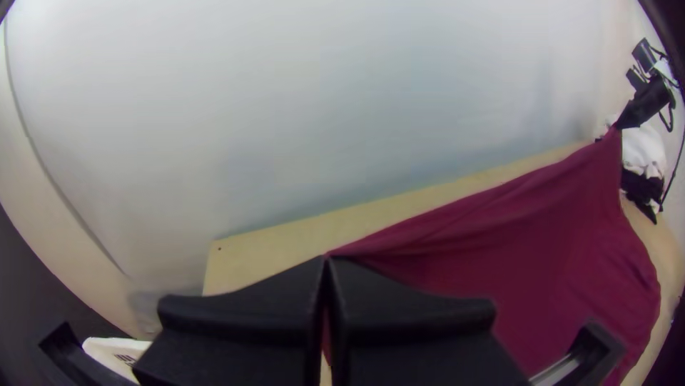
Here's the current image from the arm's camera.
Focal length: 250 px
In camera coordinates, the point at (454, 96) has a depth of 39.6 cm.
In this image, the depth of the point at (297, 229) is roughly 45.7 cm.
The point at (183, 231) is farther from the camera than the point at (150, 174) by 9.0 cm.
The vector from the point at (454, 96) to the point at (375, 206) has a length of 26.6 cm.
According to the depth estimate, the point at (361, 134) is 41.8 cm from the camera.
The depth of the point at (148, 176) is 38.3 cm.
